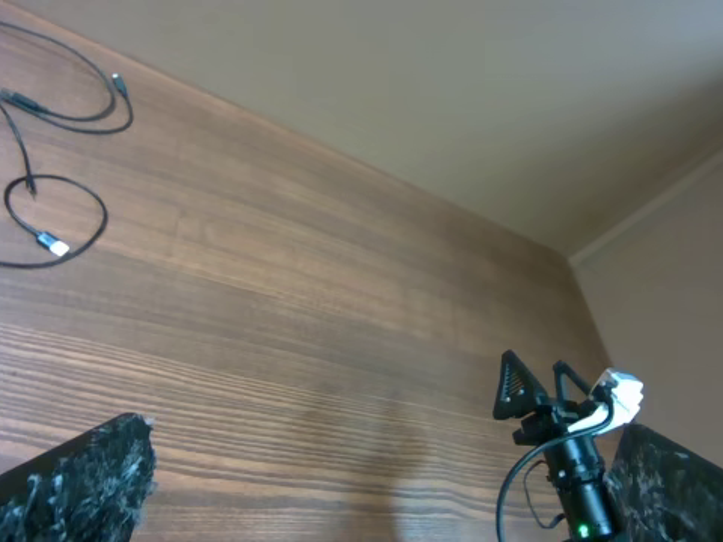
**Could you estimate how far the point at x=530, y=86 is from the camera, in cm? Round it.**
86 cm

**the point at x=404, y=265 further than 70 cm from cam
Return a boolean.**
True

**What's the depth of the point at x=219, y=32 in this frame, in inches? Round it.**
30 in

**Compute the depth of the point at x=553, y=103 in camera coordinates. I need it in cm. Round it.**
89 cm

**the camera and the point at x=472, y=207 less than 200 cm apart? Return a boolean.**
True

